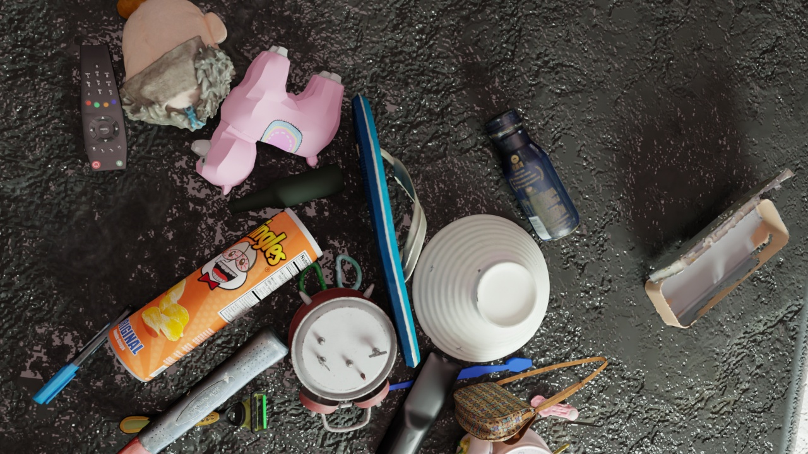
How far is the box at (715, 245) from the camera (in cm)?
73.7
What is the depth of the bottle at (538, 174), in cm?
68.0
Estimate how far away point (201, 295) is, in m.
0.55
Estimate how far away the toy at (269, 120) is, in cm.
59.5
